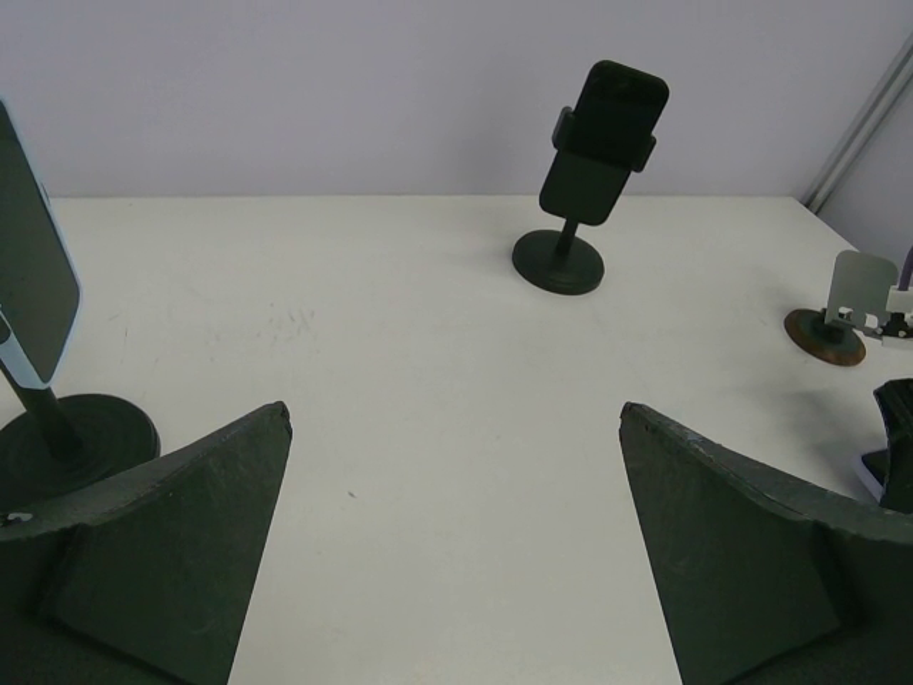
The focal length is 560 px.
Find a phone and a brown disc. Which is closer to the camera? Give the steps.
Phone: pixel (607, 132), depth ≈ 51.5 cm
Brown disc: pixel (803, 324), depth ≈ 66.5 cm
Comparison: 51.5 < 66.5
Closer: phone
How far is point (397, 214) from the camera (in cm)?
71.0
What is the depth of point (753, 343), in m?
0.641
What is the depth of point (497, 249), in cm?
69.0
